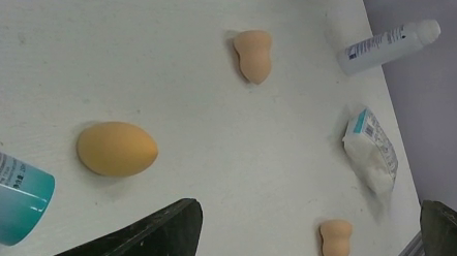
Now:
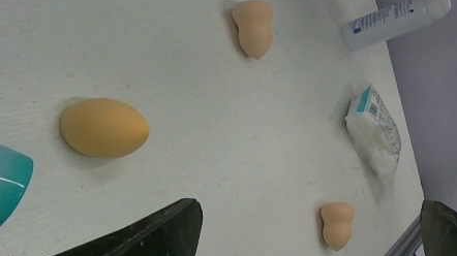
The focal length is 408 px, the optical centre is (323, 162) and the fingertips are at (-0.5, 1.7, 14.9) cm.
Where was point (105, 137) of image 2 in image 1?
[118, 157]
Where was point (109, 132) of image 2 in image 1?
[121, 153]
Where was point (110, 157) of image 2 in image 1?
[121, 176]
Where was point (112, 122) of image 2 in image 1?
[124, 143]
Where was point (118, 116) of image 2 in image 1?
[129, 137]
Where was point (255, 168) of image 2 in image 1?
[257, 187]
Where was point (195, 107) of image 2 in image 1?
[200, 130]
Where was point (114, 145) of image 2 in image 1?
[125, 164]
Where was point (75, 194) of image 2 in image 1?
[90, 210]
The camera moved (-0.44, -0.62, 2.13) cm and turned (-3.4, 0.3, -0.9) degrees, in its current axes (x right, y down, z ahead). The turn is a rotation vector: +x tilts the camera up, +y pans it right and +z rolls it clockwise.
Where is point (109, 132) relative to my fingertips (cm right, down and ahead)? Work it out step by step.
In image 1: (121, 153)
Lens distortion: small
With the camera's turn undone = (121, 153) rotated by (3.4, -0.3, 0.9) degrees = (118, 125)
Parallax in x = 118 - 109 = 9 px, too small to triangulate
Depth by eye ≈ 25.1 cm
Right of the camera = (x - centre x) × depth / focal length = (109 - 323) × 25.1 / 408 = -13.2 cm
Down from the camera = (y - centre y) × depth / focal length = (132 - 162) × 25.1 / 408 = -1.8 cm
Offset = (right, down, depth) - fingertips = (-13.2, -1.8, 25.1) - (-0.5, 1.7, 14.9) = (-12.7, -3.5, 10.2) cm
Between the fingers? no
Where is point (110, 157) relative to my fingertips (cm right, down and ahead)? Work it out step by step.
In image 1: (121, 176)
Lens distortion: small
With the camera's turn undone = (121, 176) rotated by (3.4, -0.3, 0.9) degrees = (118, 149)
Parallax in x = 118 - 110 = 8 px, too small to triangulate
Depth by eye ≈ 26.4 cm
Right of the camera = (x - centre x) × depth / focal length = (110 - 323) × 26.4 / 408 = -13.8 cm
Down from the camera = (y - centre y) × depth / focal length = (157 - 162) × 26.4 / 408 = -0.3 cm
Offset = (right, down, depth) - fingertips = (-13.8, -0.3, 26.4) - (-0.5, 1.7, 14.9) = (-13.3, -2.0, 11.5) cm
Between the fingers? no
